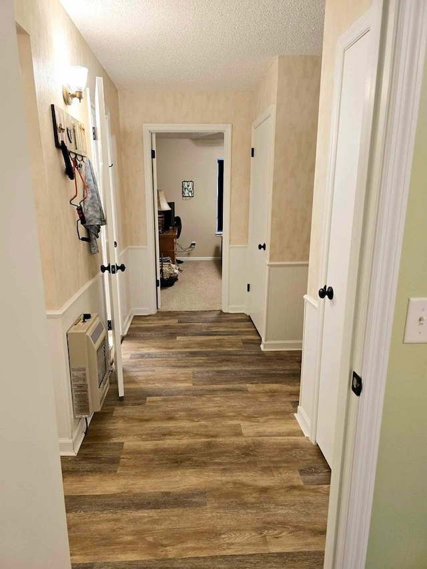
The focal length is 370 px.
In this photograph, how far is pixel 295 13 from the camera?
224 centimetres

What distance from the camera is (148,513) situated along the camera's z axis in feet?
5.73

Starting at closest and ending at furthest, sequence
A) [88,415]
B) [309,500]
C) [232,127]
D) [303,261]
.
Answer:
[309,500] → [88,415] → [303,261] → [232,127]

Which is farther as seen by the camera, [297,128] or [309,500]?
[297,128]

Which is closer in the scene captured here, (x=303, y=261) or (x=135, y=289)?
(x=303, y=261)

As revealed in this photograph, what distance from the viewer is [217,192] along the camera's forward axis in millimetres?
7621

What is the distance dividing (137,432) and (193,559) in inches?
36.1

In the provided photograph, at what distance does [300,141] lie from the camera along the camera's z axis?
3160mm

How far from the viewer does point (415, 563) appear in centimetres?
112

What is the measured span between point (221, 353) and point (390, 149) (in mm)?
2809

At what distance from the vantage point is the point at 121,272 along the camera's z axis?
396cm

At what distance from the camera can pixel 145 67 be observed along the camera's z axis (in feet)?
10.5

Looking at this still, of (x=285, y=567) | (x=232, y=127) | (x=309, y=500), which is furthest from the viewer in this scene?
(x=232, y=127)

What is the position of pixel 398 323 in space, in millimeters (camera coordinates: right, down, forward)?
(466, 97, 924)

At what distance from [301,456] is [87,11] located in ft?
9.62

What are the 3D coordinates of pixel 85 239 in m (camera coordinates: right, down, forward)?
(-0.88, -0.31, 2.53)

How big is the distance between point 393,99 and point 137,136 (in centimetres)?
366

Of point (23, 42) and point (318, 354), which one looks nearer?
point (23, 42)

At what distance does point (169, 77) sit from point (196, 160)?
396cm

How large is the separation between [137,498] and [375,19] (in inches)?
81.7

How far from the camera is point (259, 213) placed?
3.75m

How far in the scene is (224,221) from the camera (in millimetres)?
4277

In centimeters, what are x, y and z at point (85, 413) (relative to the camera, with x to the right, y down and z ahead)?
(-76, 77, 219)
